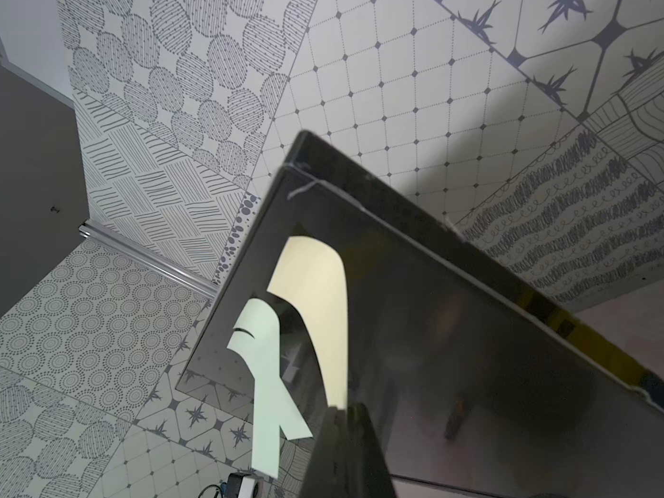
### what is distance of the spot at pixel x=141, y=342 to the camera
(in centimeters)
~79 centimeters

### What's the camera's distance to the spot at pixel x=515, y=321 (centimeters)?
~10 centimeters

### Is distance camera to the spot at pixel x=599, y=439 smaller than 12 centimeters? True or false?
False

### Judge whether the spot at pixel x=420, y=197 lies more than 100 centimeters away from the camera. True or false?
False

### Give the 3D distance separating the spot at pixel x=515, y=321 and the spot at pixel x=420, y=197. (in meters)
~0.43 meters

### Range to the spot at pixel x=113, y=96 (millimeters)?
~556 millimeters

